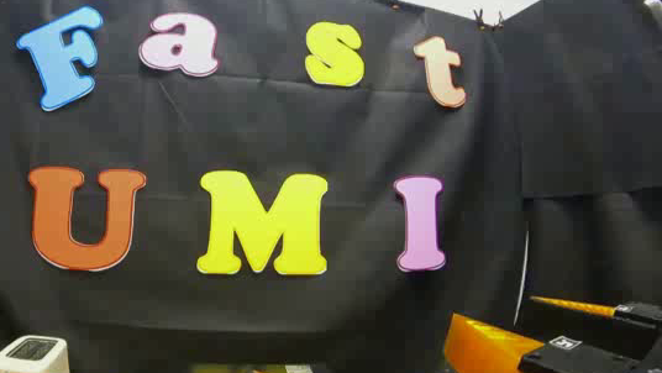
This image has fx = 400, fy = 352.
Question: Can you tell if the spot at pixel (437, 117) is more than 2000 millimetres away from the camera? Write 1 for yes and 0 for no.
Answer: 0

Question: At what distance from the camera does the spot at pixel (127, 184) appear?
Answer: approx. 896 millimetres

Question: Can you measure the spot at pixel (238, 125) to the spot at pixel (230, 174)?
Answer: approx. 157 millimetres

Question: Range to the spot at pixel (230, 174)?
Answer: approx. 1008 millimetres

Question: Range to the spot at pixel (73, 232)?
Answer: approx. 822 millimetres

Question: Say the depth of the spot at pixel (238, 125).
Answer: approx. 1037 millimetres

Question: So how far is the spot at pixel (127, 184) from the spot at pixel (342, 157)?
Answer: approx. 597 millimetres

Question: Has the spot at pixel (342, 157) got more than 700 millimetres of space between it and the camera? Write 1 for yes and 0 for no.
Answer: 1

